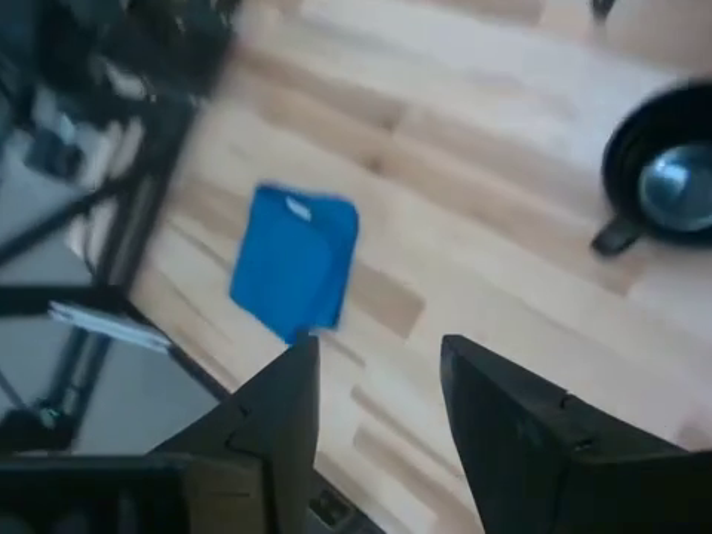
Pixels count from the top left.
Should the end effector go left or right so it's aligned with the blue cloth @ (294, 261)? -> Should be left.
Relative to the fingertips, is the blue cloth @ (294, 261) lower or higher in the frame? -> In the frame, the blue cloth @ (294, 261) appears higher than the fingertips.
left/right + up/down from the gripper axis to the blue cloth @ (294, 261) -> It's 57 millimetres left and 128 millimetres down in the gripper's frame.
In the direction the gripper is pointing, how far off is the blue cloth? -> 422 millimetres from the fingertips.
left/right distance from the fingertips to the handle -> Estimate: 193 millimetres right.
